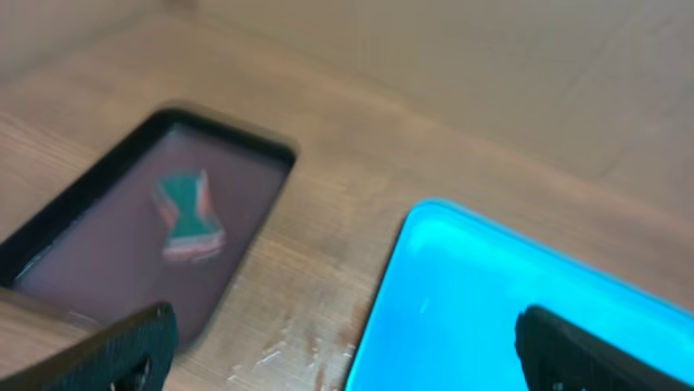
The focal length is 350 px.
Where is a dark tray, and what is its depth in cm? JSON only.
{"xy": [82, 262], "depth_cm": 33.0}
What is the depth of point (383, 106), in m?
0.628
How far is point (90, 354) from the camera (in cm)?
6.4
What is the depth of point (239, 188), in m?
0.429
